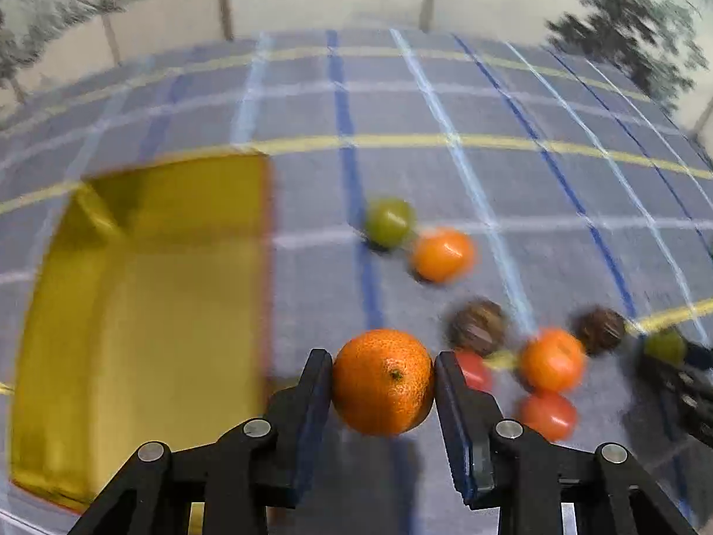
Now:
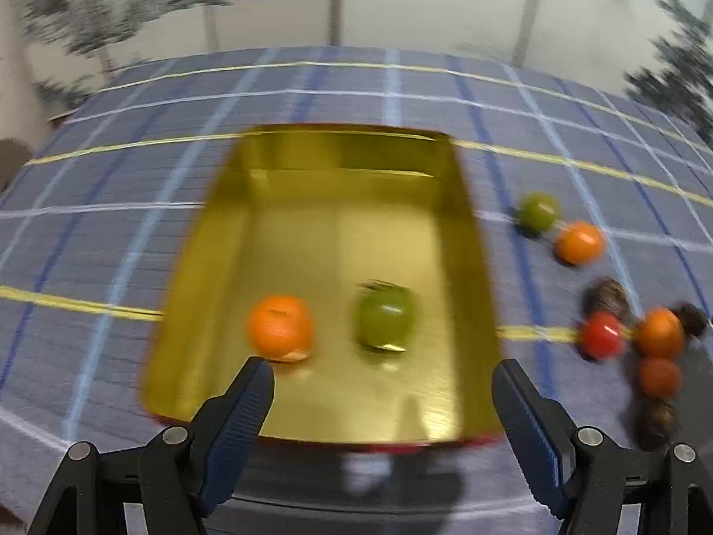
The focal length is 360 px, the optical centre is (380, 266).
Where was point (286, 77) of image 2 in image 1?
[150, 96]
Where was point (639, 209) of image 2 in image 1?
[544, 186]
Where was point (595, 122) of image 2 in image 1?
[499, 83]
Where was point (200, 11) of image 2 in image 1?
[98, 21]
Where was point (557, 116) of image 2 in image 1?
[450, 83]
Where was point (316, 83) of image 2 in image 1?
[177, 98]
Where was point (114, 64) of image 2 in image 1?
[25, 89]
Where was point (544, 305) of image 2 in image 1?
hidden
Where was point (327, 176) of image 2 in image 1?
[162, 216]
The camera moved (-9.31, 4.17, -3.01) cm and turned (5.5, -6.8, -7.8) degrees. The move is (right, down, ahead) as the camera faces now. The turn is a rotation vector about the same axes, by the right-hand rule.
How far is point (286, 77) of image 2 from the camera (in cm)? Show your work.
Match in image 1: (150, 96)
Lens distortion: too large to triangulate
Estimated depth: about 44.4 cm
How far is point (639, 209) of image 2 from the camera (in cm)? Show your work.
Match in image 1: (544, 186)
Lens distortion: too large to triangulate
Estimated depth: about 32.5 cm
